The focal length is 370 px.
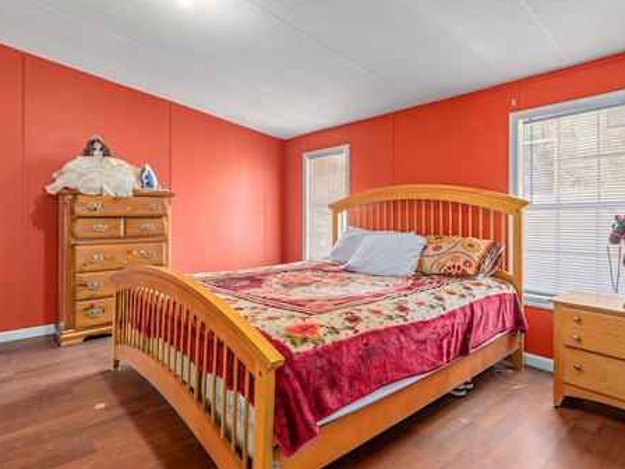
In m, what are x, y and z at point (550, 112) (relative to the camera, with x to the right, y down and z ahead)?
(1.80, -0.92, 2.61)

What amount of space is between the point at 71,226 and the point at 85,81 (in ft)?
4.91

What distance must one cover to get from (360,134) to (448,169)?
1.23 metres

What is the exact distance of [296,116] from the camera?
432 cm

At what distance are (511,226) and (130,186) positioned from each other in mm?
3402

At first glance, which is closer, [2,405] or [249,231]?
[2,405]

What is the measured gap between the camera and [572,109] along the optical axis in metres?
2.50

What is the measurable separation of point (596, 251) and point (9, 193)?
4.85m

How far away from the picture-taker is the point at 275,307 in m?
1.90

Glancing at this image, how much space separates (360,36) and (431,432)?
98.4 inches

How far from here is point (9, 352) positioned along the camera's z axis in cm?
335

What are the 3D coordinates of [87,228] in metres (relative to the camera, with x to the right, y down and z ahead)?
(-1.95, -0.06, 3.51)

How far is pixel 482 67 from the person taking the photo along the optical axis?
8.78 ft

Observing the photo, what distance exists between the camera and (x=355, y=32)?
2.47 meters

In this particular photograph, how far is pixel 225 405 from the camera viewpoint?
156cm

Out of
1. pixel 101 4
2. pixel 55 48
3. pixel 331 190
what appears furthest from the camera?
pixel 331 190

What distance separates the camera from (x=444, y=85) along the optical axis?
3062 millimetres

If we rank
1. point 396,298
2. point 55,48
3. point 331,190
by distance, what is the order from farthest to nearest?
point 331,190 > point 55,48 > point 396,298

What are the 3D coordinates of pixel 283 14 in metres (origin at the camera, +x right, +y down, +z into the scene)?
(-0.17, -1.42, 2.39)

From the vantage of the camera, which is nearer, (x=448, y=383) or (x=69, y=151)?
(x=448, y=383)

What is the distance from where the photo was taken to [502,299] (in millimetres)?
2506

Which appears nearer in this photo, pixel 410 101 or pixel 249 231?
pixel 410 101

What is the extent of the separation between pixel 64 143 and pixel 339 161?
110 inches
